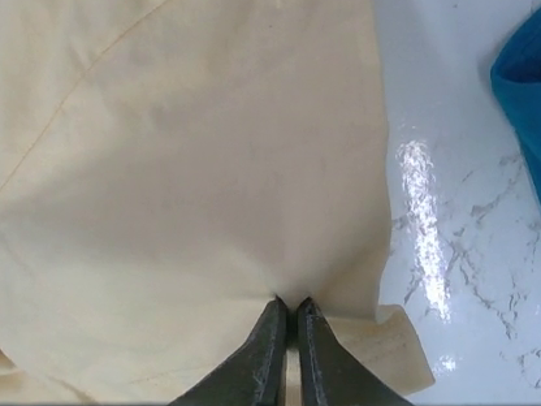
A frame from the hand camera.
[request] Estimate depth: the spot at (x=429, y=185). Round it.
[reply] 22cm
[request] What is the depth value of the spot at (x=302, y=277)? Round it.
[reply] 16cm
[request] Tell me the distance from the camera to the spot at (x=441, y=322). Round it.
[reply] 24cm
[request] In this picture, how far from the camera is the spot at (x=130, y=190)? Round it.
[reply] 20cm
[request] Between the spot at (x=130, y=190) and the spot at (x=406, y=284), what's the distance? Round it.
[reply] 13cm
